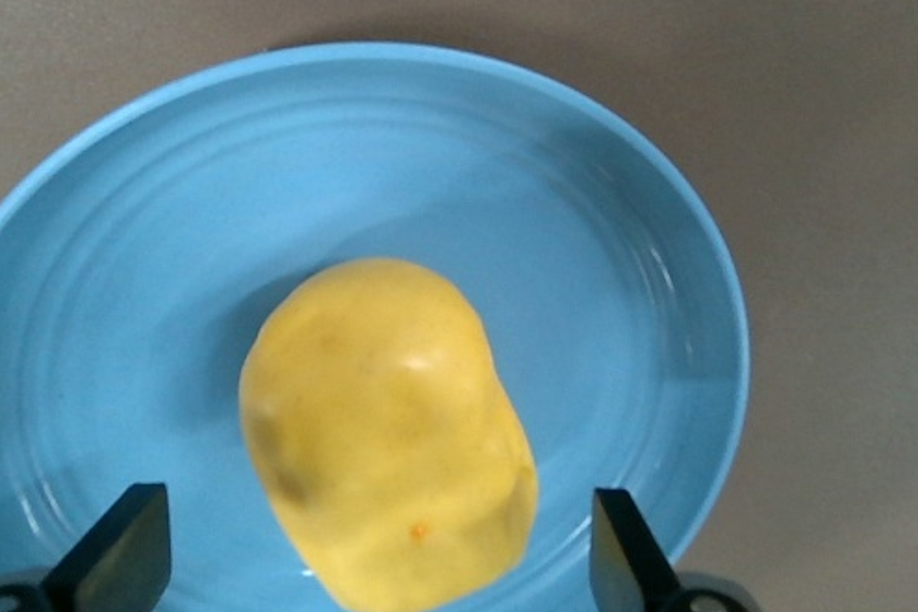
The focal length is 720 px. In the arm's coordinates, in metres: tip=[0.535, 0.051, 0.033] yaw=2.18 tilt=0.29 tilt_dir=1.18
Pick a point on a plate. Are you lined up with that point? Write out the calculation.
Plate: at (102, 308)
Going straight down, the gripper lands at: (387, 503)
Offset right in the picture ≈ -0.063 m
Offset up in the picture ≈ 0.040 m
Picture right, in the arm's axes = (cos(yaw), sin(yaw)) = (cos(2.18), sin(2.18)) = (-0.572, 0.820)
Picture up, in the arm's axes = (-sin(yaw), cos(yaw)) = (-0.820, -0.572)
Move = offset right × picture right + offset up × picture up = -0.063 × (-0.572, 0.820) + 0.040 × (-0.820, -0.572) = (0.003, -0.075) m
New position = tip + move = (0.535, 0.051) + (0.003, -0.075) = (0.538, -0.024) m
Length of the move = √(0.003² + (-0.075)²) = 0.075 m
Lined up (within 0.02 m)? 0.075 ≥ 0.02, so no
